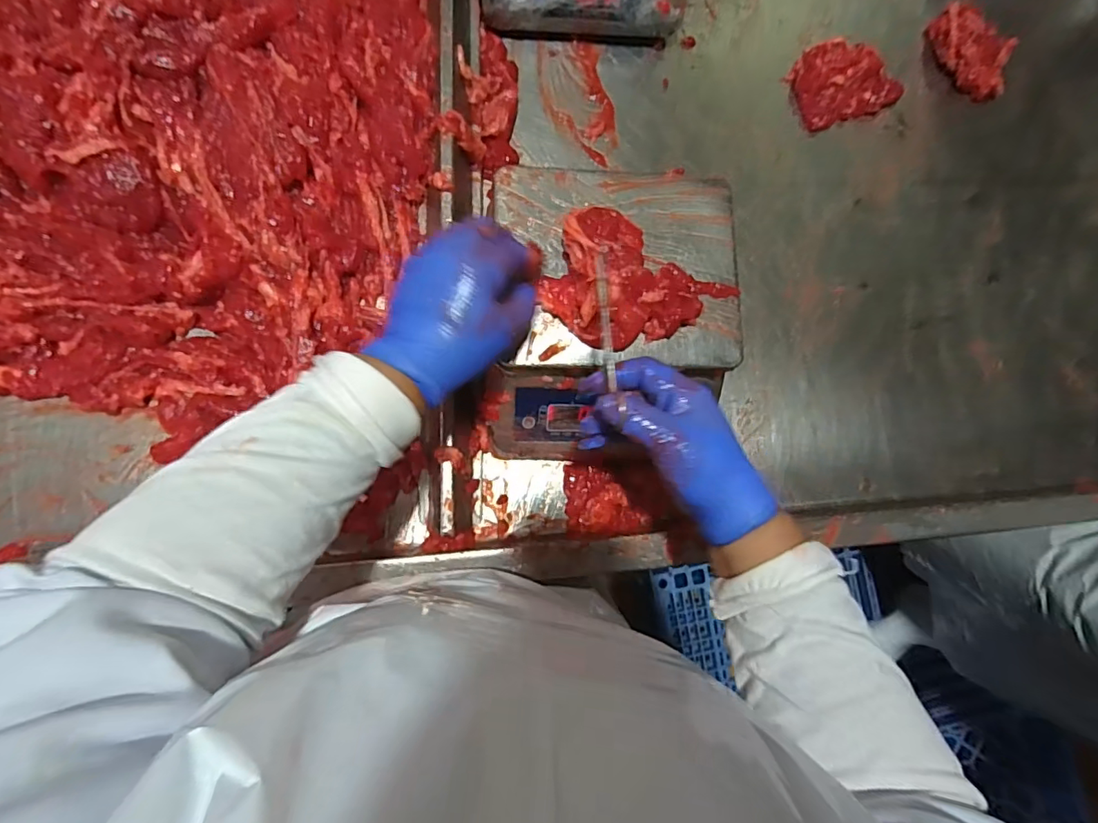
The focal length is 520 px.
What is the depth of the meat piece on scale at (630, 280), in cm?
45.0
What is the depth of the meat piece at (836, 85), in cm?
65.5
